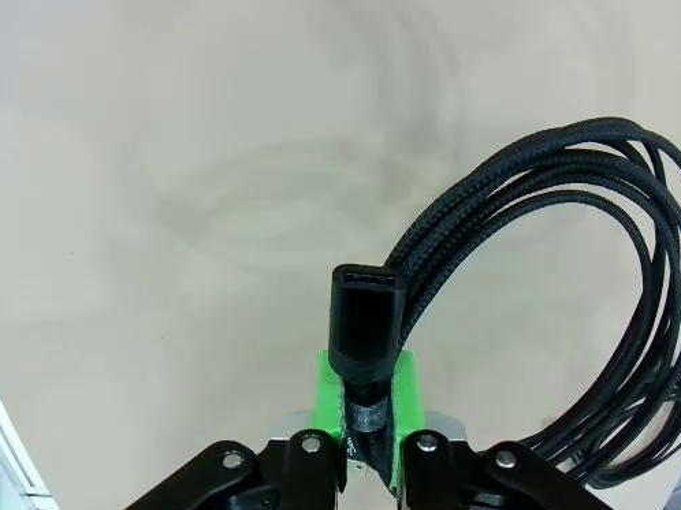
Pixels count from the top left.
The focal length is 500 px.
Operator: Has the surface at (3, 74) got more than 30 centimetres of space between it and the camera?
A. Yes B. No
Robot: B
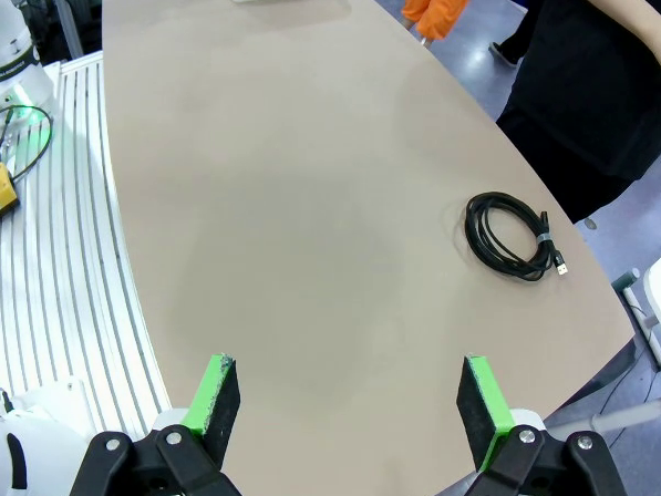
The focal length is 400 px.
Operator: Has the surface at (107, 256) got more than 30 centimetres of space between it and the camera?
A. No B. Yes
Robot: B
